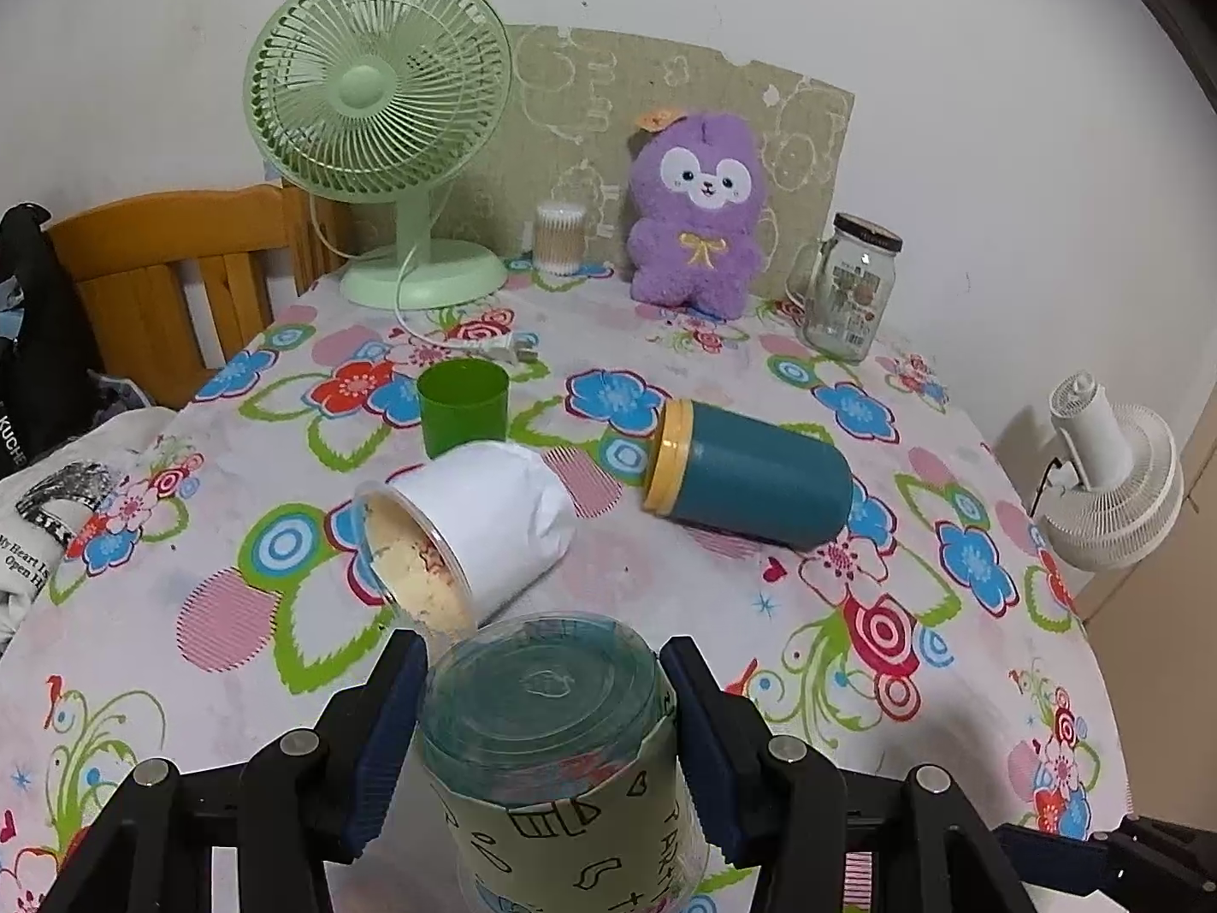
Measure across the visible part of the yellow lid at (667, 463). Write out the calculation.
Physical span: about 6.0 cm
Edges: (658, 514), (679, 399)
Span in pixels = sqrt((679 - 658)^2 + (514 - 399)^2) = 117 px
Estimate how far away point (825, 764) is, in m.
0.069
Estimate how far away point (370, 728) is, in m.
0.082
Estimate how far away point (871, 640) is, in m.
0.227
